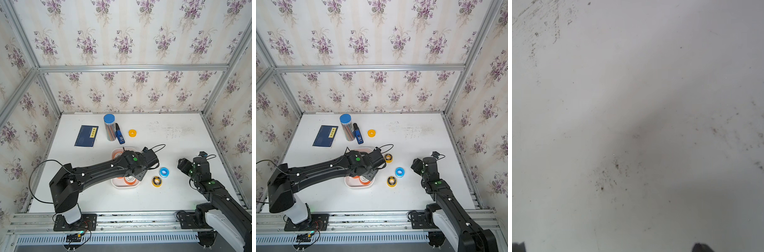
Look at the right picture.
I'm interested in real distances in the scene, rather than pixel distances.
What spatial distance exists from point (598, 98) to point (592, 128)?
0.097ft

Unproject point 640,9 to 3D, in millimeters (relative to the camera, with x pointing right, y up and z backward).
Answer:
(1, 111, -225)

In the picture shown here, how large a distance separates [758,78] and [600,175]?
137 mm

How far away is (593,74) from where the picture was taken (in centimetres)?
21.6

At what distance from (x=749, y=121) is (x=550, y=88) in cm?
19.1

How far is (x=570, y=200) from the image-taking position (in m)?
0.18

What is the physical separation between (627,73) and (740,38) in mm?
93

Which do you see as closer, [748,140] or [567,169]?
[748,140]

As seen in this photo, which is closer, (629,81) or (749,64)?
(749,64)

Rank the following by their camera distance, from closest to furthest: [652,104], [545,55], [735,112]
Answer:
[735,112] → [652,104] → [545,55]

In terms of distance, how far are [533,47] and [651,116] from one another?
0.623ft

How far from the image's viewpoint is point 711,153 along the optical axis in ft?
0.53

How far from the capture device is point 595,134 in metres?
0.19

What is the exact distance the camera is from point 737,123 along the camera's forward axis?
0.533 feet

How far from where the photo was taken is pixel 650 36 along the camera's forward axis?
8.24 inches

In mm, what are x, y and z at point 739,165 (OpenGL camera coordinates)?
(66, -25, -153)

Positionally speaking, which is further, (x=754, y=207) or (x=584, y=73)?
(x=584, y=73)

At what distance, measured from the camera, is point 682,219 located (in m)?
0.15

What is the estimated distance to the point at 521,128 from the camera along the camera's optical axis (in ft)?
0.73

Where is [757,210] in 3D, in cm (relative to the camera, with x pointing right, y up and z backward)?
(7.2, -4.9, -14.2)

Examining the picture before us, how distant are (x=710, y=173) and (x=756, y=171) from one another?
1.05 inches

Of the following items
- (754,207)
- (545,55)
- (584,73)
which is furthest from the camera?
(545,55)

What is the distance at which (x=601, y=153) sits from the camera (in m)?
0.18
